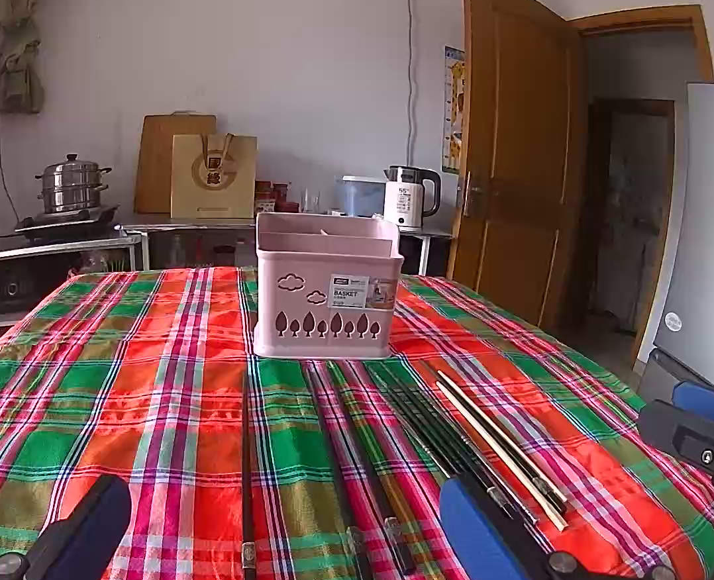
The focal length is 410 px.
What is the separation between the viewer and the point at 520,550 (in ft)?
0.228

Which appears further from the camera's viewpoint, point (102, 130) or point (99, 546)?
point (102, 130)

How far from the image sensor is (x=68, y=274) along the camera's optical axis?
1.196m

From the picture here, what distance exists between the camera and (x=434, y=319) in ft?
1.916

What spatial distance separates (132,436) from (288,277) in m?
0.209

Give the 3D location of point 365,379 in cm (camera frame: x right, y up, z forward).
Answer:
(0.9, -8.5, 38.5)

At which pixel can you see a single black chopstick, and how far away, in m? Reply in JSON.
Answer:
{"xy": [247, 505], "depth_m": 0.208}

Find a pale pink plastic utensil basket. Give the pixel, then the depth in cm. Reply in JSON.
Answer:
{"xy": [326, 291], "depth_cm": 40.6}

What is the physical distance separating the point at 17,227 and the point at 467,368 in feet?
4.736

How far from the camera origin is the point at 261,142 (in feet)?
5.517

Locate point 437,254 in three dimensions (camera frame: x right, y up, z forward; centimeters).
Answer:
(32.5, 14.8, 162.4)

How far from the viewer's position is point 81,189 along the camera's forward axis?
1206mm

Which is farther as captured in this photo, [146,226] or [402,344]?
[146,226]

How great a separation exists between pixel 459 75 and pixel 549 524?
214.2 centimetres

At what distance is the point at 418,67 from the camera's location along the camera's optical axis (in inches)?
70.85

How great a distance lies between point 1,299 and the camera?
3.665 feet

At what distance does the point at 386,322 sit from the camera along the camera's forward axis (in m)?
0.430

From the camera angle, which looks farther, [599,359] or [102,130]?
[599,359]

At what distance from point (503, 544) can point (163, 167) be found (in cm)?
176.9
